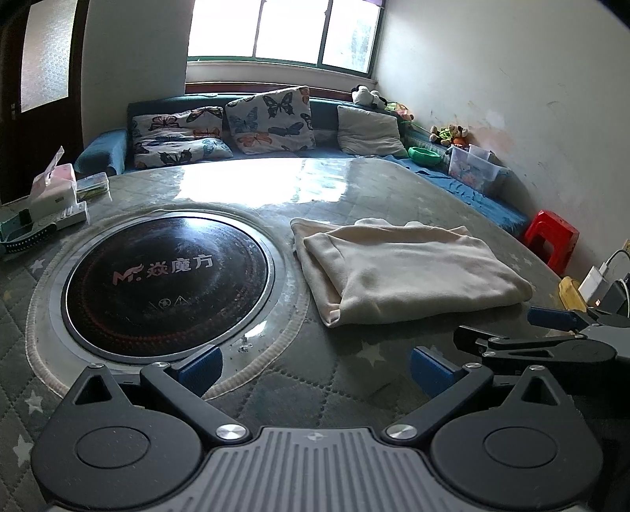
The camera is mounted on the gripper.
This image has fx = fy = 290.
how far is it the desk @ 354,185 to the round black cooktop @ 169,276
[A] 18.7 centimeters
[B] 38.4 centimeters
[B] 38.4 centimeters
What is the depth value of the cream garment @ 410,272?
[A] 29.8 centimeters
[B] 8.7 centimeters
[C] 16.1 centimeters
[A] 29.8 centimeters
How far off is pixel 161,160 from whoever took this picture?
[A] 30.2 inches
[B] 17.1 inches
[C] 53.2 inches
[C] 53.2 inches
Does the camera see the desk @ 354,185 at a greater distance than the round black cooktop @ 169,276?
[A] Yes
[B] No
[A] Yes
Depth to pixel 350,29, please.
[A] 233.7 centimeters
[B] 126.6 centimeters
[A] 233.7 centimeters
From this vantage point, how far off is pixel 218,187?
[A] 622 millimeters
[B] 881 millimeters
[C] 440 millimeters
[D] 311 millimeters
[C] 440 millimeters
